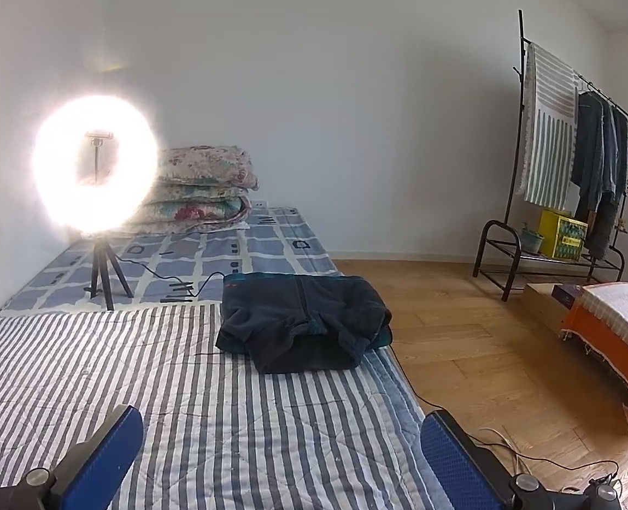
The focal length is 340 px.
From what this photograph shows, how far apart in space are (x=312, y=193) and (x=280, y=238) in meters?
0.759

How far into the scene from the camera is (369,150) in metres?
1.906

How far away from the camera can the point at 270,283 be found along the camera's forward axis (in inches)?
25.62

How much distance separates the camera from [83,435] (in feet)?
1.110

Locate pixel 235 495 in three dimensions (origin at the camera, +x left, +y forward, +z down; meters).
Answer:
(0.087, 0.314, 0.281)

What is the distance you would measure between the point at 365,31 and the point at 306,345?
185.7 centimetres

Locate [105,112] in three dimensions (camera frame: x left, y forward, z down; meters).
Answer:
(0.462, 0.622, -0.352)

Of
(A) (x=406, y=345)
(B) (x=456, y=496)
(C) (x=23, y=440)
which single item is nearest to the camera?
(B) (x=456, y=496)

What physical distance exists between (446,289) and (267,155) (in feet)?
4.018

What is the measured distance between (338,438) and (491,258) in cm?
223.6

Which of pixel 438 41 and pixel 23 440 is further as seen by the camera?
pixel 438 41

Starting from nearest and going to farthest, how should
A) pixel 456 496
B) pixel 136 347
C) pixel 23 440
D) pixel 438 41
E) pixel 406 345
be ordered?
1. pixel 456 496
2. pixel 23 440
3. pixel 136 347
4. pixel 406 345
5. pixel 438 41

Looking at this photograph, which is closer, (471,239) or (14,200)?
(14,200)

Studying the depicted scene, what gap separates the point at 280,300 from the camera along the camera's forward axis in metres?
0.615

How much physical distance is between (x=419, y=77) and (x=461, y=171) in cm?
67.2

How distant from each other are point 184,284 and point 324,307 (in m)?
0.415

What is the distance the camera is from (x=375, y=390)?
52.3 cm

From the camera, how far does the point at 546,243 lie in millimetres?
2076

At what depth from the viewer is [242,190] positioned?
1.243 meters

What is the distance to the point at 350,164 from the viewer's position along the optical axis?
6.259ft

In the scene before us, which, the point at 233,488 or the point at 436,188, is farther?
the point at 436,188

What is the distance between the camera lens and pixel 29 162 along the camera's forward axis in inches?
31.29

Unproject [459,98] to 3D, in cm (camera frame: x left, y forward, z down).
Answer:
(-96.7, 189.5, -104.9)
